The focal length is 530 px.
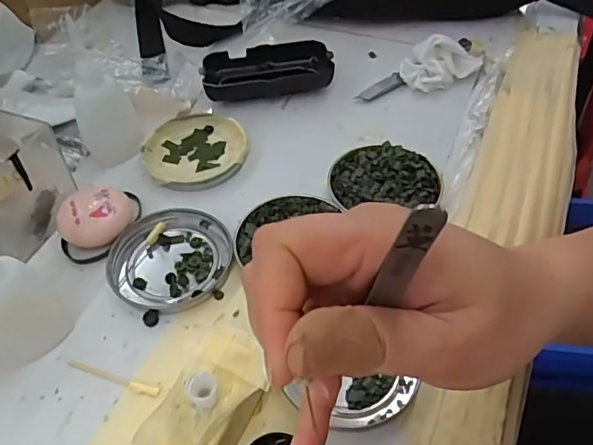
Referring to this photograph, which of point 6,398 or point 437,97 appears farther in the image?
point 437,97

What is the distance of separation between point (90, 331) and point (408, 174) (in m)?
0.23

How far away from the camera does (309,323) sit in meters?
0.15

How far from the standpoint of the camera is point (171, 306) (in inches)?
12.78

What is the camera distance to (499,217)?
1.162ft

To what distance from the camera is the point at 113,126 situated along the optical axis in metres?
0.41

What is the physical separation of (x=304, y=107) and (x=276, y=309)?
1.034 feet

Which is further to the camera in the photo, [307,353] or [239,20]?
[239,20]

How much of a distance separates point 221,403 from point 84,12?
46.1 centimetres

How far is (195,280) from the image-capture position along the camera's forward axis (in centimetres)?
33.9

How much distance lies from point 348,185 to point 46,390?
0.23m

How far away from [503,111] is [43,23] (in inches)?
17.33

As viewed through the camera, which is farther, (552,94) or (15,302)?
(552,94)

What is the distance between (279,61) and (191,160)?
0.13 meters

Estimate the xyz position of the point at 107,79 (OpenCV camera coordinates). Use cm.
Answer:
(-13.5, -10.2, 37.7)

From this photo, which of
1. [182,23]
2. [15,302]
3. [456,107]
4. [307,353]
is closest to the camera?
[307,353]

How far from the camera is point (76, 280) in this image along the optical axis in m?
0.34

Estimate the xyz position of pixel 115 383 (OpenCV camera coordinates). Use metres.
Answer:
(-0.102, 0.090, 0.297)

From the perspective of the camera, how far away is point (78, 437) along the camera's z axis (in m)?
0.28

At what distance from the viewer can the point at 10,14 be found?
470 millimetres

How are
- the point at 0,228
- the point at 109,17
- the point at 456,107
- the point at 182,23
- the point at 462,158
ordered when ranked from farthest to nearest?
the point at 109,17
the point at 182,23
the point at 456,107
the point at 462,158
the point at 0,228

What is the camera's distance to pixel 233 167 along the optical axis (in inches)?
15.48

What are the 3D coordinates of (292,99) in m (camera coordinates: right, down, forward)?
(-0.003, -0.105, 0.456)
